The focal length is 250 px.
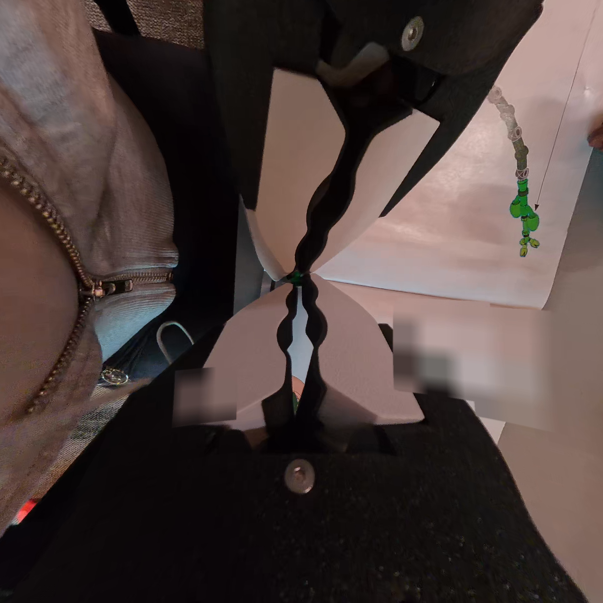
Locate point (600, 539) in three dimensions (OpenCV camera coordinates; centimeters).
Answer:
(23.0, 18.3, 19.4)

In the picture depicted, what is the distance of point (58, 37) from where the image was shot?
0.073 meters

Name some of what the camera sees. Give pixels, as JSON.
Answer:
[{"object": "white cord", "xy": [160, 333]}]

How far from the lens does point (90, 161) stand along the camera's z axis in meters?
0.094

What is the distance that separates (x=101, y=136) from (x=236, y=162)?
0.064 metres

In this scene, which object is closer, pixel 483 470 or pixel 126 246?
pixel 483 470

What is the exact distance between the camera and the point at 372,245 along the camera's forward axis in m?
0.142

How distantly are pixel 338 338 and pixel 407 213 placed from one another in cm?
9.3

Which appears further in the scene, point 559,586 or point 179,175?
point 179,175

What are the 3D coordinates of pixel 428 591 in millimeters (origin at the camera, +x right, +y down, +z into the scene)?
(19, 42, 37)

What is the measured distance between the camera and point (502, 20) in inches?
2.47

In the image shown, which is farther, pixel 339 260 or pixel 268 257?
pixel 339 260

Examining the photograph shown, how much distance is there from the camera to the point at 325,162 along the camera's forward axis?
80 millimetres

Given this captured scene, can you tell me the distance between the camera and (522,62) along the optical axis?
0.419 ft

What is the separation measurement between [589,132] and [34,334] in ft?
0.884

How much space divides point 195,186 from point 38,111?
0.405 ft

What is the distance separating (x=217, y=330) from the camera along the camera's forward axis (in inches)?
3.58

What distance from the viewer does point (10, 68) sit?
0.208ft
